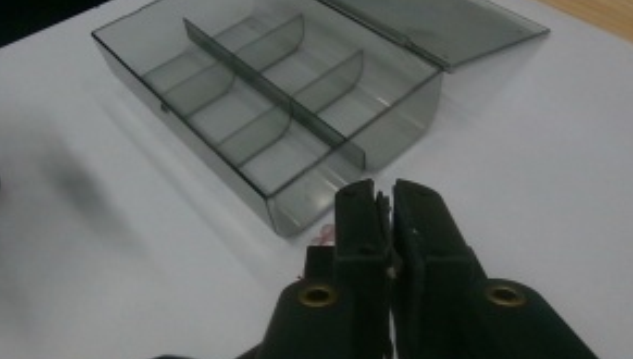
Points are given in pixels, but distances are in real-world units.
Measure the point at (59, 249) to the point at (340, 353), straight line. Round it.
About 24cm.

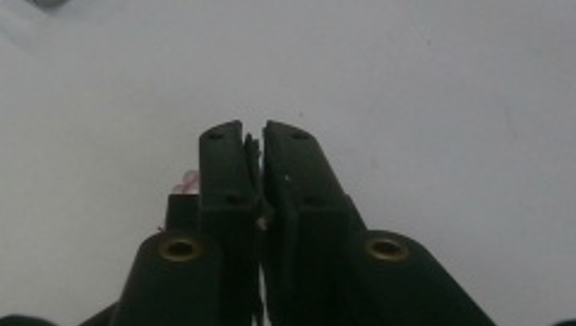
Measure the point at (358, 77) to the point at (169, 166), straight line. Round it.
About 10cm.

